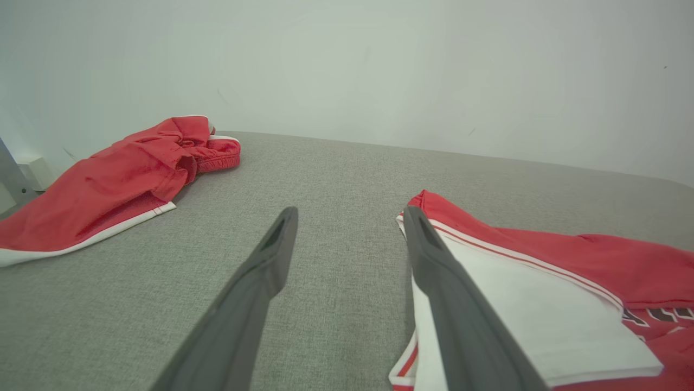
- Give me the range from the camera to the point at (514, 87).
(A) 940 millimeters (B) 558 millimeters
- B
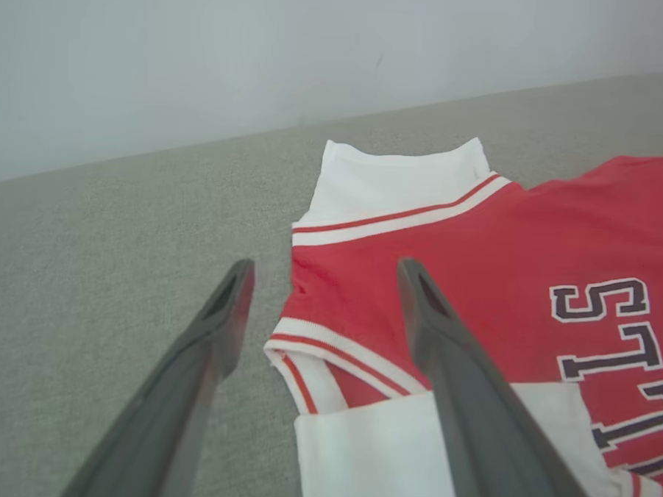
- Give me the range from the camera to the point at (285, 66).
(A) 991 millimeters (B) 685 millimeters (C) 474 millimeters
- C
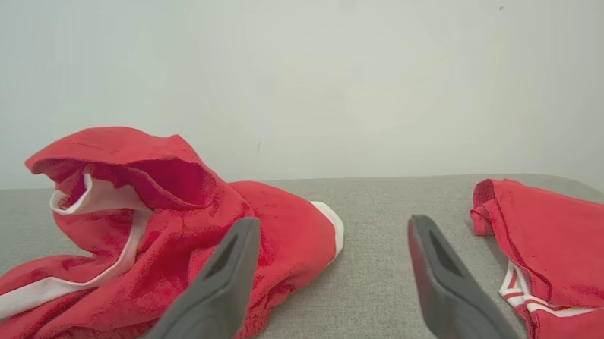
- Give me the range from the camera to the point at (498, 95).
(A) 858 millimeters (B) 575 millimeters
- B
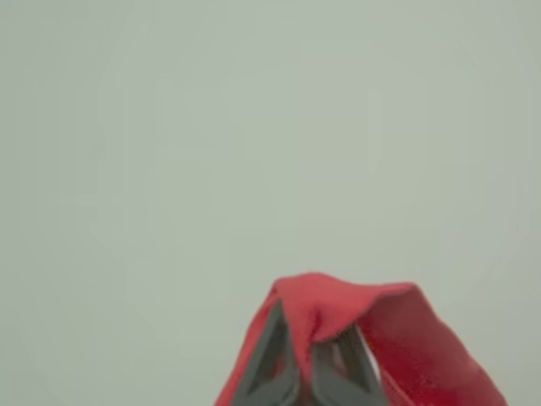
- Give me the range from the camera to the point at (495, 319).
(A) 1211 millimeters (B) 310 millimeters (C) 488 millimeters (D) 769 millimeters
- C
